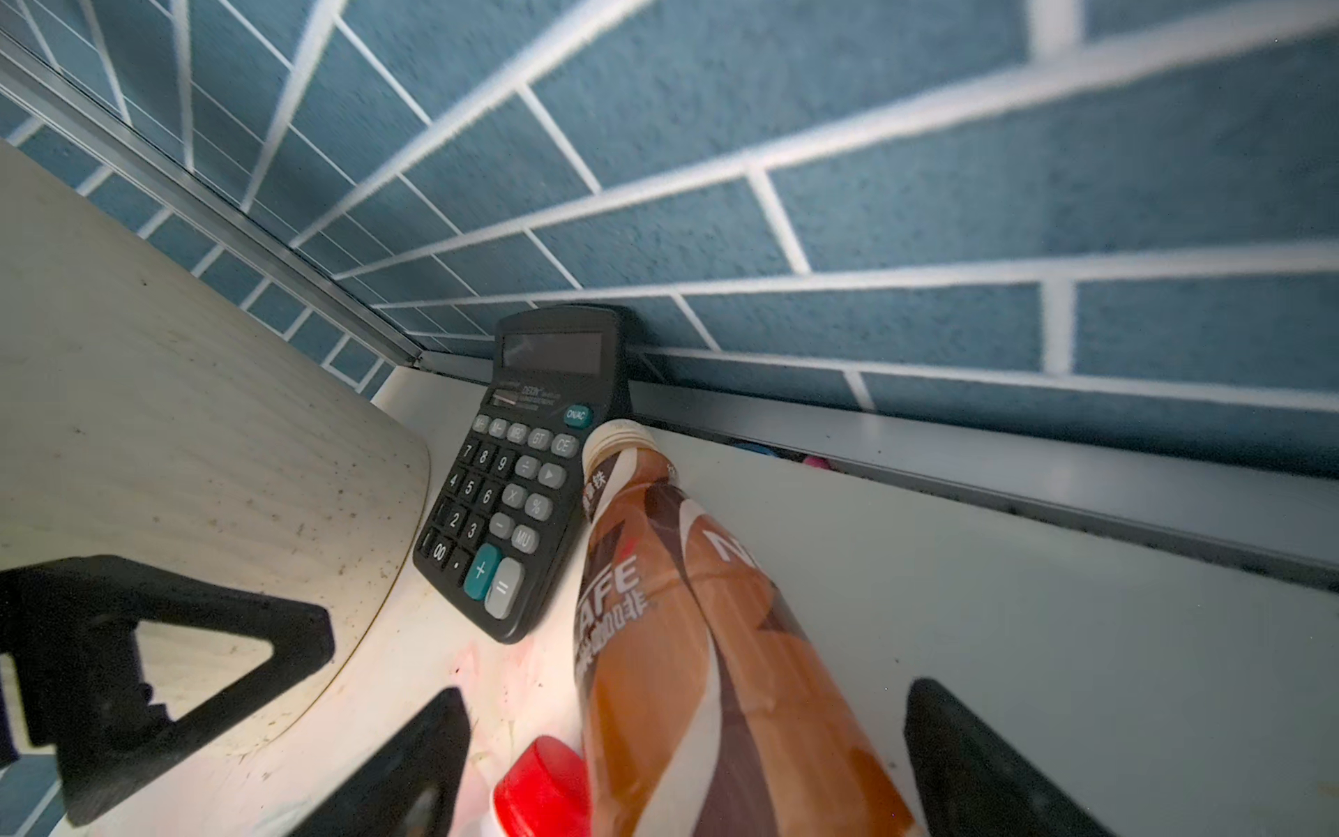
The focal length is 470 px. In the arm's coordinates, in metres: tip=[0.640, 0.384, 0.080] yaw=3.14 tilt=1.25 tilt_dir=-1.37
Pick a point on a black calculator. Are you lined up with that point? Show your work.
Black calculator: pixel (495, 542)
Where the gripper would land if it went straight down: (676, 708)
Error right in the picture: about -0.122 m
Error up in the picture: about 0.090 m
Picture right, in the arm's axes = (cos(yaw), sin(yaw)) = (cos(3.14), sin(3.14)) = (-1.000, 0.002)
Picture up, in the arm's axes = (-sin(yaw), cos(yaw)) = (-0.002, -1.000)
Move = error right * picture right + error up * picture up = -0.122 * (-1.000, 0.002) + 0.090 * (-0.002, -1.000) = (0.122, -0.090) m
Goal = tip + move = (0.640, 0.384) + (0.122, -0.090) = (0.762, 0.294) m
Distance to move = sqrt(0.122^2 + (-0.090)^2) = 0.152 m
Lined up (within 0.02 m)? 0.152 >= 0.02, so no
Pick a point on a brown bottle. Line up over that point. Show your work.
Brown bottle: pixel (727, 745)
Where the gripper would land if it went straight down: (676, 708)
Error right in the picture: about 0.014 m
Error up in the picture: about -0.008 m
Picture right, in the arm's axes = (cos(yaw), sin(yaw)) = (cos(3.14), sin(3.14)) = (-1.000, 0.002)
Picture up, in the arm's axes = (-sin(yaw), cos(yaw)) = (-0.002, -1.000)
Move = error right * picture right + error up * picture up = 0.014 * (-1.000, 0.002) + (-0.008) * (-0.002, -1.000) = (-0.014, 0.008) m
Goal = tip + move = (0.640, 0.384) + (-0.014, 0.008) = (0.626, 0.392) m
Distance to move = sqrt((-0.014)^2 + 0.008^2) = 0.016 m
Lined up already (within 0.02 m)? 0.016 < 0.02, so yes
